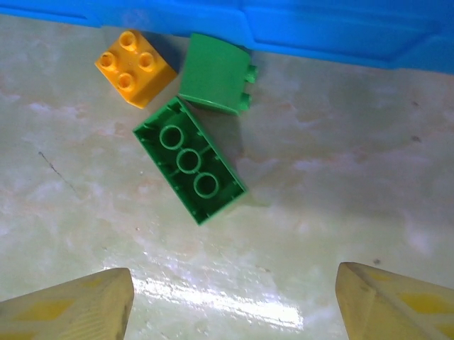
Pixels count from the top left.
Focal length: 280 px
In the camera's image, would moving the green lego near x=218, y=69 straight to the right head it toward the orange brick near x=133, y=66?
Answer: no
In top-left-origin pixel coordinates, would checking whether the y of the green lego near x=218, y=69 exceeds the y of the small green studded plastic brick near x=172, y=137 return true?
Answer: no
